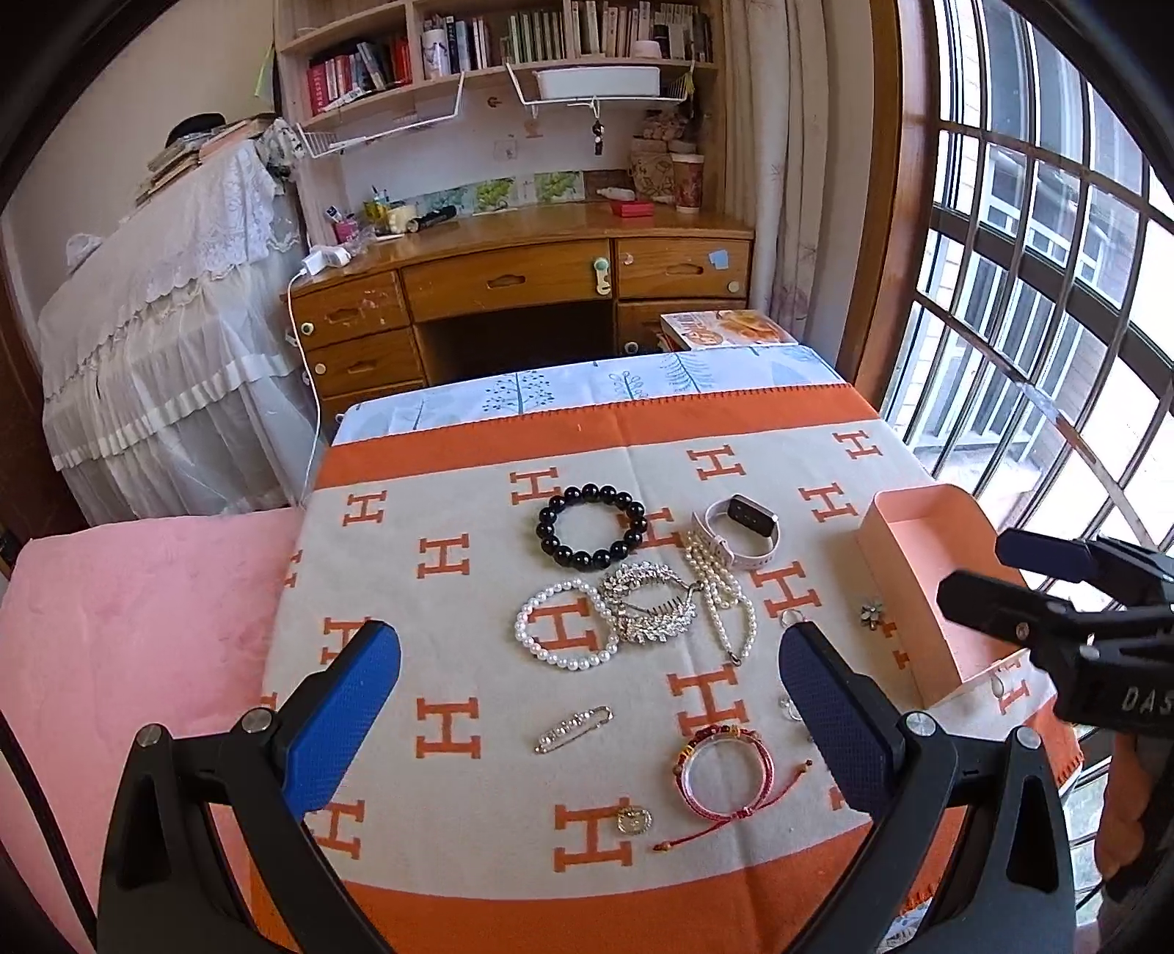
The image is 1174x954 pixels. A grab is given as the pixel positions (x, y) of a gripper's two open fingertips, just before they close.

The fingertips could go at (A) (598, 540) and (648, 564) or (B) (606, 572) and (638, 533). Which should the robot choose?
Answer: A

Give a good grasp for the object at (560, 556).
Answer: [[615, 525], [657, 521]]

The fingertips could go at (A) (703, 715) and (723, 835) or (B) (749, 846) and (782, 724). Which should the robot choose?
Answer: A

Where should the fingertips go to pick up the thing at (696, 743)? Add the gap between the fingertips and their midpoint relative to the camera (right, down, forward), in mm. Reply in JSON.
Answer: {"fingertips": [[694, 833], [736, 712]], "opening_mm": 85, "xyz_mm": [82, 167, 231]}

